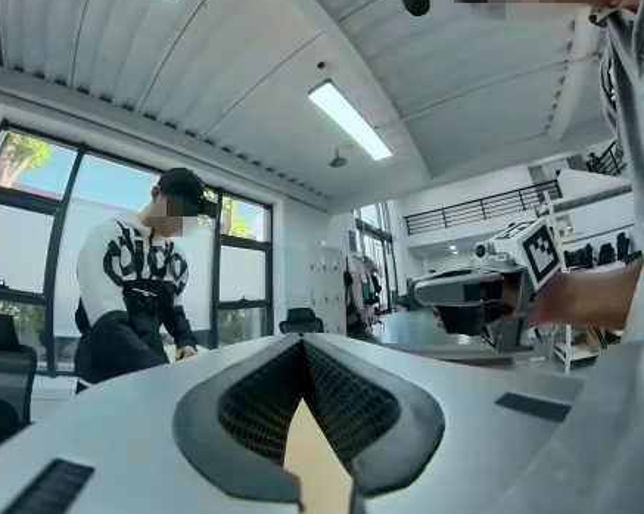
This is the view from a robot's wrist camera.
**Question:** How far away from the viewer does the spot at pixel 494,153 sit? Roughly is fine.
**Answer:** The depth is 2.6m.

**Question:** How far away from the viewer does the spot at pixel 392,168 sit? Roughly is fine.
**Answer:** The depth is 3.2m.

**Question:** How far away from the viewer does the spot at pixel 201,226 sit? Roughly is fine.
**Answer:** The depth is 2.5m.

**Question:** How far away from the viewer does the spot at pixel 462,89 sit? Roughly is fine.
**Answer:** The depth is 1.6m.

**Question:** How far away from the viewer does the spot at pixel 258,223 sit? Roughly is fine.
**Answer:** The depth is 3.3m.

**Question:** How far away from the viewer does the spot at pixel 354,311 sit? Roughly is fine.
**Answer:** The depth is 4.2m.

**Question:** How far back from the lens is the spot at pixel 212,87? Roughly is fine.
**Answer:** It's 1.4m away.

